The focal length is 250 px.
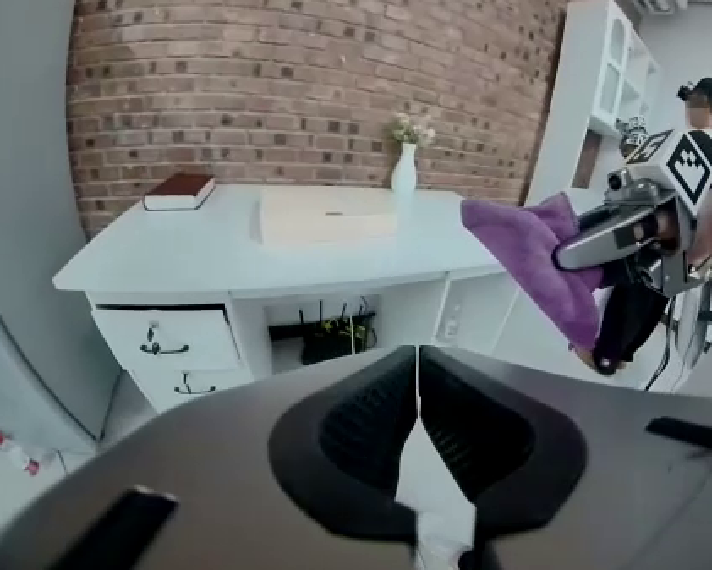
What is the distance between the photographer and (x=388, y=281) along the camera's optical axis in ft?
1.713

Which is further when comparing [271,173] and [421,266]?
[271,173]

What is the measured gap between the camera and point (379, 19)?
63.8 cm

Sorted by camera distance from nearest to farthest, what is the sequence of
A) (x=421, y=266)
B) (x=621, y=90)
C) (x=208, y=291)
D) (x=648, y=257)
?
(x=648, y=257), (x=208, y=291), (x=421, y=266), (x=621, y=90)

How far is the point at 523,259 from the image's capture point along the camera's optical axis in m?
0.188

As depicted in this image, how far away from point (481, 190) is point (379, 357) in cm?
139.2

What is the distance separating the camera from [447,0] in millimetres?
600

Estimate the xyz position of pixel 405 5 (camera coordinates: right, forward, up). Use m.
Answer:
(0.121, 0.609, 1.050)

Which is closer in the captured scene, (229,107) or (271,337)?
(229,107)

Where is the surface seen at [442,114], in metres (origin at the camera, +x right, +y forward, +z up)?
(0.356, 0.916, 0.749)

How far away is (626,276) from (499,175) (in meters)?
1.275

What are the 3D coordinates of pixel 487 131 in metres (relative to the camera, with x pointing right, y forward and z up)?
(0.642, 1.007, 0.763)

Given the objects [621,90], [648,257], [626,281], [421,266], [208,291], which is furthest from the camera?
[621,90]

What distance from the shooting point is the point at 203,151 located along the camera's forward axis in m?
0.817

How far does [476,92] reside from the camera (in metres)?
0.874

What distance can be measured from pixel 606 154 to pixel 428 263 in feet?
6.073

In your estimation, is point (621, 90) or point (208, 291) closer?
point (208, 291)

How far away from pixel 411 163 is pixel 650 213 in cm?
91.1

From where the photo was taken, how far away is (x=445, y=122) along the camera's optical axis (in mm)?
943

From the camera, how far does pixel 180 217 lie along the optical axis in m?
0.653

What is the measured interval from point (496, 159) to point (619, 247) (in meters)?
1.275

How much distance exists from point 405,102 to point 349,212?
649mm

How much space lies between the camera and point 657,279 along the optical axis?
14.8 cm
